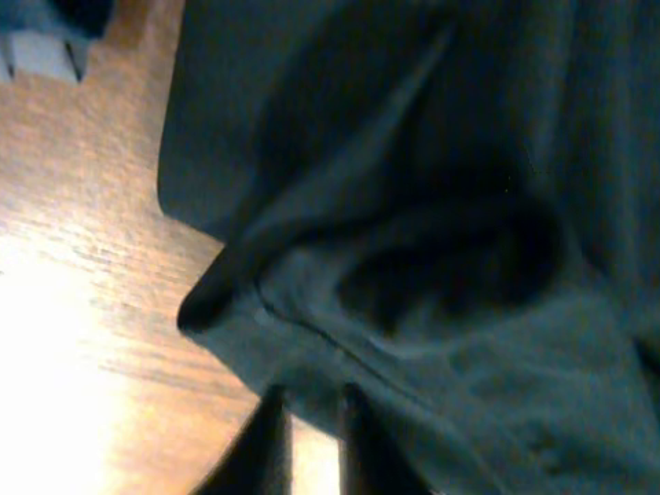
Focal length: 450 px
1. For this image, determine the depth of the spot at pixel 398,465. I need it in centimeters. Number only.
6.1
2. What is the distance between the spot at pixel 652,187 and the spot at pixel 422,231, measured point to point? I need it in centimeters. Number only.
7.6
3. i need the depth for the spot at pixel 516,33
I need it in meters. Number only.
0.123
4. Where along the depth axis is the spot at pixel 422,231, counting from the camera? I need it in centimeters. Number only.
14.3
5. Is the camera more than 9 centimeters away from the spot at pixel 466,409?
Yes.
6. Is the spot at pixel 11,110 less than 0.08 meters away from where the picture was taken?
No.
